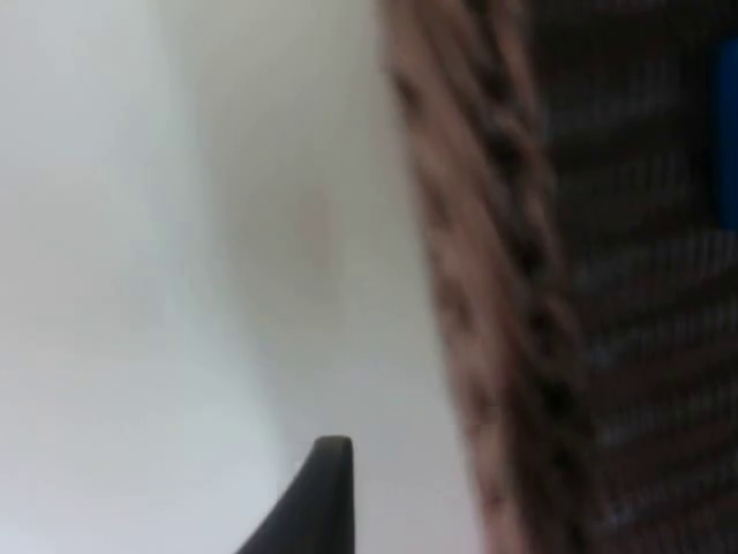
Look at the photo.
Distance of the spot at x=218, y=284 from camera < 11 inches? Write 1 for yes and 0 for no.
1
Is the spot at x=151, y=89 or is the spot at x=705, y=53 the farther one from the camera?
spot at x=705, y=53
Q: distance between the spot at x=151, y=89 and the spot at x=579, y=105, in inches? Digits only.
4.2
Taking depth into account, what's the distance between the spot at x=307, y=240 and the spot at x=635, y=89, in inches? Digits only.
3.9
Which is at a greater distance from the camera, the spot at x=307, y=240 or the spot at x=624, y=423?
spot at x=624, y=423
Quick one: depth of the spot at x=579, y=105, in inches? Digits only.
7.4
